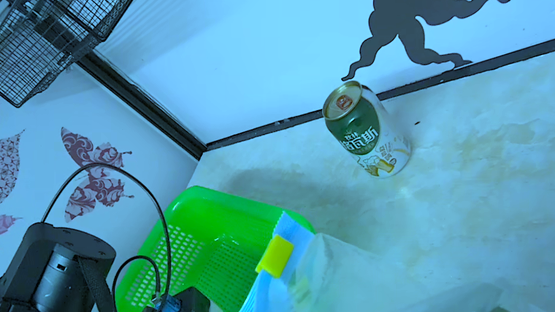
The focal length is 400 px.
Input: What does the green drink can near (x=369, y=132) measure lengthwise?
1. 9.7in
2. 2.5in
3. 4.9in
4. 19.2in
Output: 3.
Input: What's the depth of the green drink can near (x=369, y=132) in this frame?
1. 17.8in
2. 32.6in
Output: 1.
